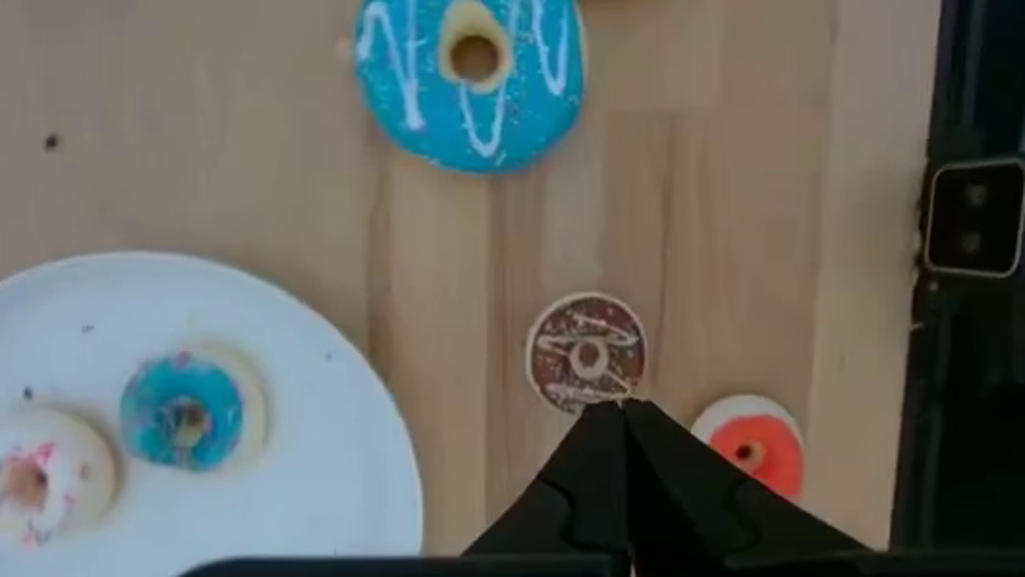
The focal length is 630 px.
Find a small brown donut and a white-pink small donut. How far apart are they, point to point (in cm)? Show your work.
Small brown donut: at (589, 348), depth ≈ 24.3 cm
White-pink small donut: at (20, 483), depth ≈ 22.5 cm
Gap across the image ≈ 21.4 cm
Depth gap = 24.3 - 22.5 = 1.8 cm
Straight-line distance = √(gap across the image² + depth gap²) = √(21.4² + 1.8²) = 21.5 cm
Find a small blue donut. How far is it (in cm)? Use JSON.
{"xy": [186, 412], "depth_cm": 22.8}
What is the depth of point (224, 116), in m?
0.234
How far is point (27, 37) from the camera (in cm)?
22.4
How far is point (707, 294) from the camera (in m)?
0.263
